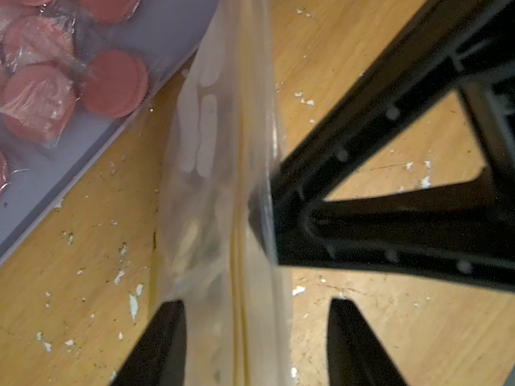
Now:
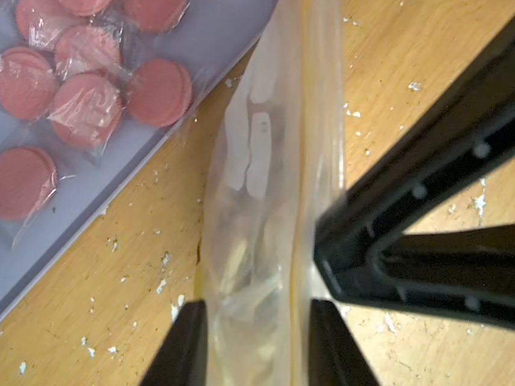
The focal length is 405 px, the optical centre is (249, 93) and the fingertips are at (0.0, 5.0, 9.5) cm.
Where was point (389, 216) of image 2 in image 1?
[318, 179]
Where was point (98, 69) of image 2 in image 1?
[50, 60]
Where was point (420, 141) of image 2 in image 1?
[343, 110]
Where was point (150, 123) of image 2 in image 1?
[106, 114]
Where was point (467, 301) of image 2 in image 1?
[387, 253]
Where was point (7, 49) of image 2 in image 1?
out of view
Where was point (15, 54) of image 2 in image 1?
out of view
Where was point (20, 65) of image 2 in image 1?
out of view
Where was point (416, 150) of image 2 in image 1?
[340, 118]
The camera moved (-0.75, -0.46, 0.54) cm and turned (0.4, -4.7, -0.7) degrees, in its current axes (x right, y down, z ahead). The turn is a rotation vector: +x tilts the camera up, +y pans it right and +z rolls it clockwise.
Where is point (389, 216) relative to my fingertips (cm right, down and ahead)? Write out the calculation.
Match in image 1: (318, 179)
Lens distortion: small
Without the rotation = (318, 179) rotated by (-0.4, 4.7, 0.7) degrees = (352, 185)
Parallax in x = 352 - 389 = -37 px
Pixels from centre = 352 - 249 = 103 px
Depth = (focal length · move right - pixels from centre · move ahead) / parallax = (405 · (-0.75) - 103 · 0.54) / (-37) = (-303.75 - 55.62) / (-37) = -359.37 / (-37) = 9.7 cm
Right of the camera ≈ 3.4 cm
Down from the camera ≈ 2.8 cm
From the fingertips = (right, down, depth) - fingertips = (3.4, 2.8, 9.7) - (0.0, 5.0, 9.5) = (3.4, -2.2, 0.2) cm
Between the fingers? no
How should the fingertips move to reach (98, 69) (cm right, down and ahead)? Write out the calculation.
Match in image 1: (50, 60)
Lens distortion: small
Without the rotation = (50, 60) rotated by (-0.4, 4.7, 0.7) degrees = (90, 62)
Parallax in x = 90 - 98 = -8 px, too small to triangulate
Estimated depth ≈ 26.5 cm
Right of the camera = (x - centre x) · depth / focal length = (98 - 249) · 26.5 / 405 = -9.9 cm
Down from the camera = (y - centre y) · depth / focal length = (69 - 93) · 26.5 / 405 = -1.6 cm
From the fingertips = (right, down, depth) - fingertips = (-9.9, -1.6, 26.5) - (0.0, 5.0, 9.5) = (-9.9, -6.6, 17.0) cm
Between the fingers? no
